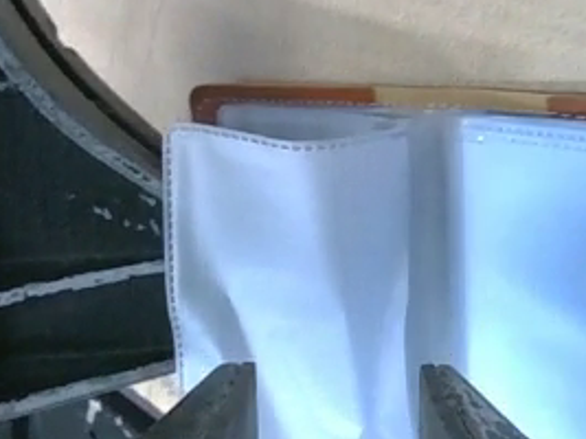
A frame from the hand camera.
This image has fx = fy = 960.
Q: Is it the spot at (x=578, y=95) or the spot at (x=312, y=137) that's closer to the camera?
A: The spot at (x=578, y=95)
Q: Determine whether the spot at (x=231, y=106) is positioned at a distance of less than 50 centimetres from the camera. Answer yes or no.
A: Yes
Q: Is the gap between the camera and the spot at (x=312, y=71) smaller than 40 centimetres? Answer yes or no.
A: Yes
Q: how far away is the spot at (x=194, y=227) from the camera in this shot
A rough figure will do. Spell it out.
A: Fifteen centimetres
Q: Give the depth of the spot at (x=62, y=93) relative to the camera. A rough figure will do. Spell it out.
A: Seventeen centimetres
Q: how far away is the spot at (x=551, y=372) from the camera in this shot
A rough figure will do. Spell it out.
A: Seventeen centimetres
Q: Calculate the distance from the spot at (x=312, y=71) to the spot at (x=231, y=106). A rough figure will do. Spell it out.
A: Two centimetres
